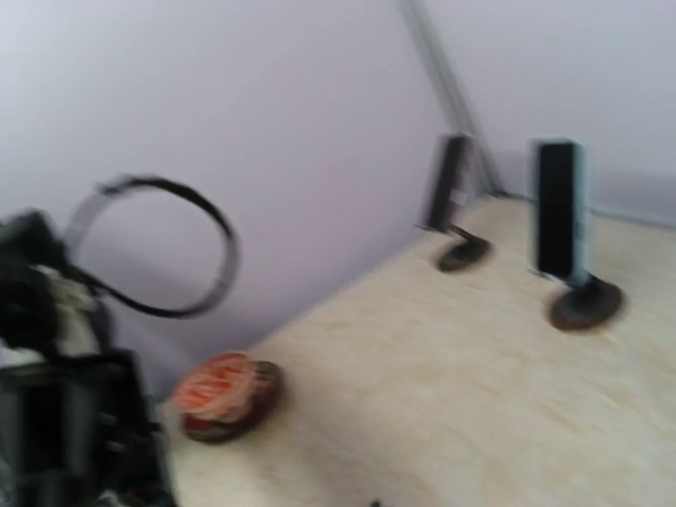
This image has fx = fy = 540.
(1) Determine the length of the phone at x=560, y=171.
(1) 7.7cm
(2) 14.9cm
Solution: (2)
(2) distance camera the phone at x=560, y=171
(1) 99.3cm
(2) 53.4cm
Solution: (2)
